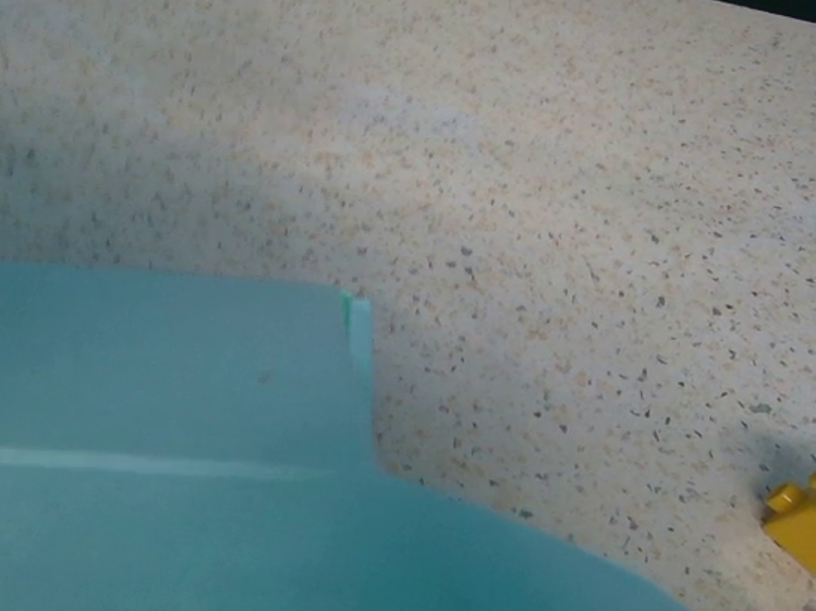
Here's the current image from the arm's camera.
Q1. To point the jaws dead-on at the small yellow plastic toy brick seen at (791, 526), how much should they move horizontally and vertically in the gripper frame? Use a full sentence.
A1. The alignment correction needed for the small yellow plastic toy brick seen at (791, 526) in the gripper's own frame is 12.2 cm right and 4.4 cm down.

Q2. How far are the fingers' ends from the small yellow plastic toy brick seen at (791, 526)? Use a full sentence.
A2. Right now, the small yellow plastic toy brick seen at (791, 526) is 13.9 cm from the gripper tips.

